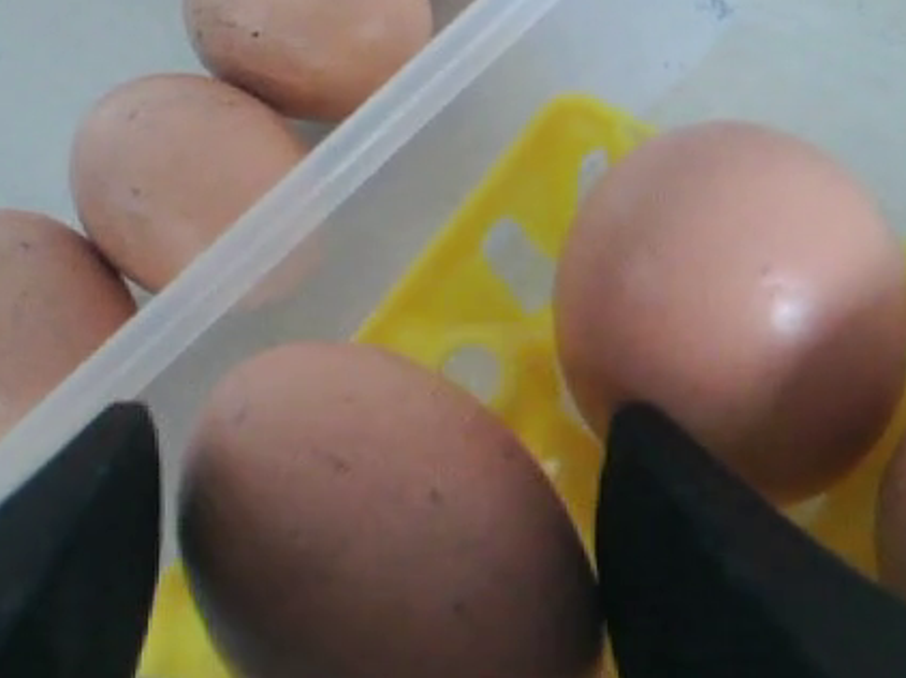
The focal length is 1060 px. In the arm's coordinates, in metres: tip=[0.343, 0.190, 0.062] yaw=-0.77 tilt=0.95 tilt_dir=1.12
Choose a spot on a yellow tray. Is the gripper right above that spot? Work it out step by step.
Yellow tray: pixel (501, 262)
Spot straight below the gripper: (385, 477)
Error right in the image ~ 0.004 m
Error up in the image ~ 0.045 m
Image right, in the arm's axes = (cos(yaw), sin(yaw)) = (cos(-0.77), sin(-0.77)) = (0.718, -0.696)
Image up, in the arm's axes = (-sin(yaw), cos(yaw)) = (0.696, 0.718)
Move = error right * image right + error up * image up = 0.004 * (0.718, -0.696) + 0.045 * (0.696, 0.718) = (0.034, 0.030) m
Target = tip + move = (0.343, 0.190) + (0.034, 0.030) = (0.377, 0.220) m
Distance to move = sqrt(0.034**2 + 0.030**2) = 0.045 m
Lined up (within 0.02 m)? 0.045 >= 0.02, so no
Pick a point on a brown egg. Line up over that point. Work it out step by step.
Brown egg: pixel (383, 552)
Spot straight below the gripper: (385, 477)
Error right in the image ~ 0.008 m
Error up in the image ~ -0.012 m
Image right, in the arm's axes = (cos(yaw), sin(yaw)) = (cos(-0.77), sin(-0.77)) = (0.718, -0.696)
Image up, in the arm's axes = (-sin(yaw), cos(yaw)) = (0.696, 0.718)
Move = error right * image right + error up * image up = 0.008 * (0.718, -0.696) + (-0.012) * (0.696, 0.718) = (-0.003, -0.014) m
Target = tip + move = (0.343, 0.190) + (-0.003, -0.014) = (0.340, 0.176) m
Distance to move = sqrt((-0.003)**2 + (-0.014)**2) = 0.014 m
Lined up before moving (within 0.02 m)? 0.014 < 0.02, so yes
